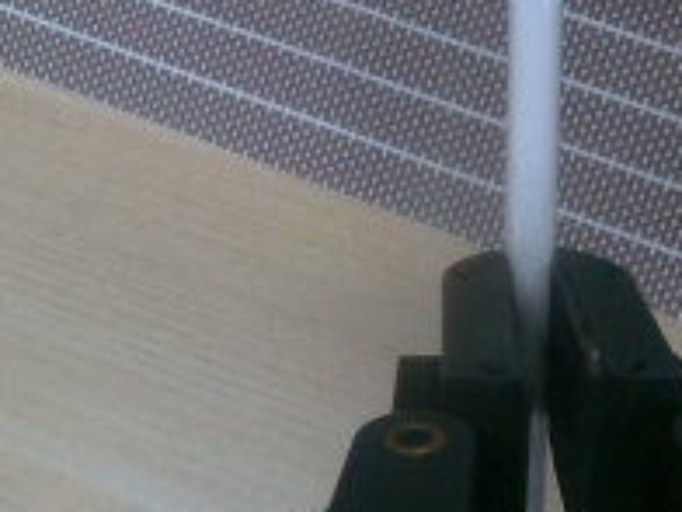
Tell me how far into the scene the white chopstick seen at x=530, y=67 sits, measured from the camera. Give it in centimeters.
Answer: 8.7 centimeters
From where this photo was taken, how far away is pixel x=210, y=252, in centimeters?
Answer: 17.4 centimeters
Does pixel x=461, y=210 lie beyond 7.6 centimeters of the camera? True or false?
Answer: true
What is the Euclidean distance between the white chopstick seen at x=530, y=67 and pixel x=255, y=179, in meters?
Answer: 0.093 meters
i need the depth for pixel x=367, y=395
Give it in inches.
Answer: 6.5 inches
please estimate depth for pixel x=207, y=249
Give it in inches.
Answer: 6.9 inches
